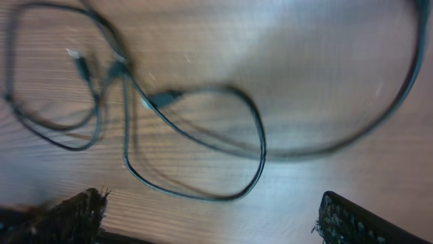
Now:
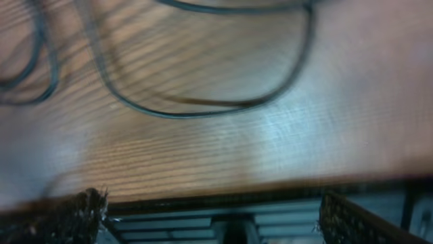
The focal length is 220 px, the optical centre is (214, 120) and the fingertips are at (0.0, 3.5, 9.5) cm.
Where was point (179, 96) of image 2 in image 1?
[169, 177]
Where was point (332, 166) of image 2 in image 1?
out of view
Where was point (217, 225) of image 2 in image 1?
out of view
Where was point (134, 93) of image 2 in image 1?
[140, 164]
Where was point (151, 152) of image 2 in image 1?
[138, 203]
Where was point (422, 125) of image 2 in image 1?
out of view
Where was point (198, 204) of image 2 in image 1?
out of view
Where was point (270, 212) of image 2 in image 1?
out of view
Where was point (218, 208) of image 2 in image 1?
out of view
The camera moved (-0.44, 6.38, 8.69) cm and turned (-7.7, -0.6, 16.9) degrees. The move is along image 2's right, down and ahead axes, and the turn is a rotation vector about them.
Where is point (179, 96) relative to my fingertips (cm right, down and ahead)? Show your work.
Same point in image 1: (169, 177)
Lens distortion: small
With the camera's turn undone = (169, 177) rotated by (7.7, 0.6, -16.9) degrees = (186, 157)
Disparity in y = 157 - 96 = 61 px
Pixels from centre = 157 - 120 = 37 px
Depth = (focal length × move down - pixels from centre × move ahead) / disparity = (220 × 6.38 - 37 × 8.69) / 61 = (1403.6 - 321.53) / 61 = 1082.07 / 61 = 17.7 cm
Right of the camera = (x - centre x) × depth / focal length = (179 - 214) × 17.7 / 220 = -2.8 cm
Down from the camera = (y - centre y) × depth / focal length = (96 - 120) × 17.7 / 220 = -1.9 cm
Offset = (right, down, depth) - fingertips = (-2.8, -1.9, 17.7) - (0.0, 3.5, 9.5) = (-2.8, -5.4, 8.2) cm
Between the fingers? no
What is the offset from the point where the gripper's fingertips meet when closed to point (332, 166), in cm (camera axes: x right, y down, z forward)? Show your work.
Same point in image 1: out of view, so can't triangulate
Depth by eye ≈ 19.7 cm
Right of the camera = (x - centre x) × depth / focal length = (332 - 214) × 19.7 / 220 = 10.6 cm
Down from the camera = (y - centre y) × depth / focal length = (166 - 120) × 19.7 / 220 = 4.1 cm
Offset = (right, down, depth) - fingertips = (10.6, 4.1, 19.7) - (0.0, 3.5, 9.5) = (10.6, 0.6, 10.2) cm
Between the fingers? no
